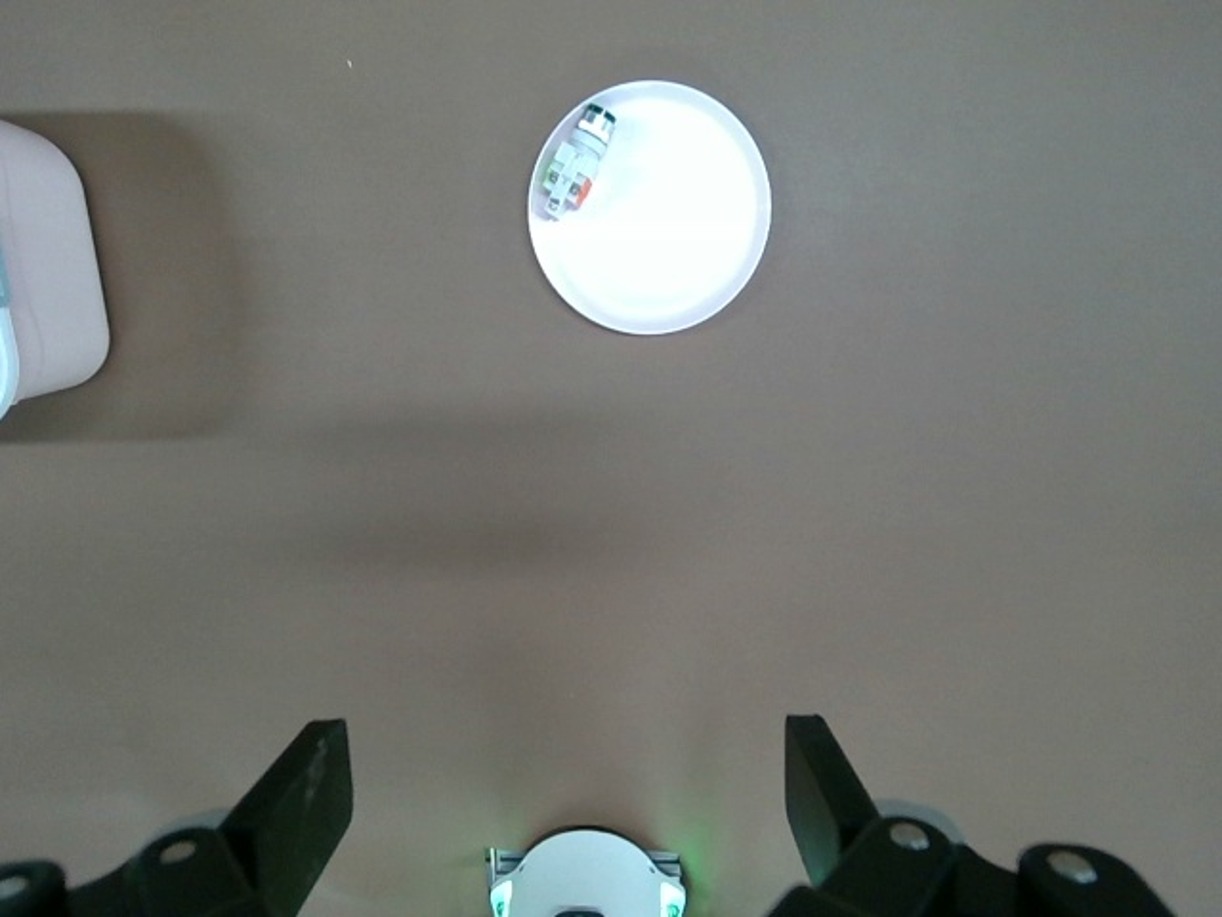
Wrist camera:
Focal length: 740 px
Input: Could a parallel gripper set to 30 centimetres close around the pink plate?
Output: yes
Input: How much is the distance from the pink plate located at (x=669, y=230) to the small white-and-green component located at (x=575, y=163)? Tell me briefly.
Output: About 8.9 centimetres.
